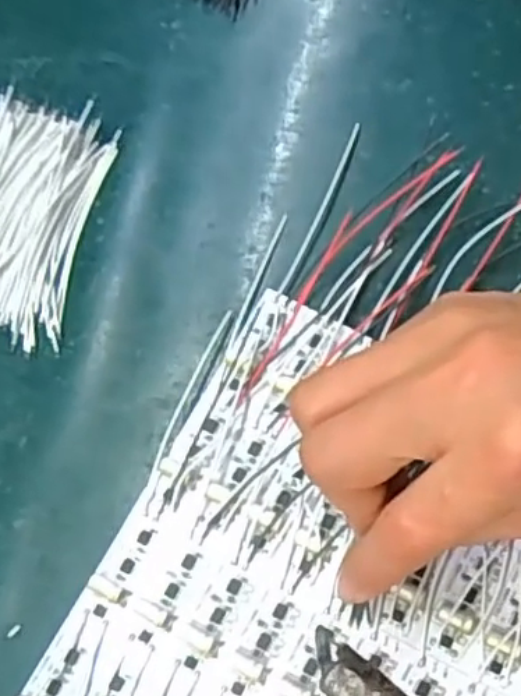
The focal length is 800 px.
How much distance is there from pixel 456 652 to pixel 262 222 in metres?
0.177

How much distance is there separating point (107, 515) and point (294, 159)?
0.158 meters

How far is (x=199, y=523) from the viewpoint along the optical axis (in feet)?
0.899

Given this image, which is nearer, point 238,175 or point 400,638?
point 400,638

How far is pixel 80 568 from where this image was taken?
27.2 centimetres

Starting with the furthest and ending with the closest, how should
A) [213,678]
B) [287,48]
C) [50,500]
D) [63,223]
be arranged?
[287,48], [63,223], [50,500], [213,678]

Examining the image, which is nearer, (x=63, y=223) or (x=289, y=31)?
(x=63, y=223)

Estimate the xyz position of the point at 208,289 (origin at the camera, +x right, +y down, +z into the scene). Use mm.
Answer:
(-19, -20, 316)

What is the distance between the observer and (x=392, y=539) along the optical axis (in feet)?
0.703

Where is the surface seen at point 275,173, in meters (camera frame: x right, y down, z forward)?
(0.007, -0.066, 0.335)

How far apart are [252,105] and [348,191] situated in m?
0.059

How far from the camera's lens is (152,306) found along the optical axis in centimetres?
31.5

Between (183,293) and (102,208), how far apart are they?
50 millimetres

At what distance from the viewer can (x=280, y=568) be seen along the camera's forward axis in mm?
266

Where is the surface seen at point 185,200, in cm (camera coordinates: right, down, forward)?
(-2.8, -5.5, 33.2)

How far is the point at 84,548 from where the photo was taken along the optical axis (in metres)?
0.275

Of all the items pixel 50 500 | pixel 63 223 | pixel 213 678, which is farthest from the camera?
pixel 63 223

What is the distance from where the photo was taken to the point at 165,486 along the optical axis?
0.280 m

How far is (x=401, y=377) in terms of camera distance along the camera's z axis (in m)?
0.214

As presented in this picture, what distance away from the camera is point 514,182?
323 mm

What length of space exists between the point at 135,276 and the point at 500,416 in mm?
173

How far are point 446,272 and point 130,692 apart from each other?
187 millimetres
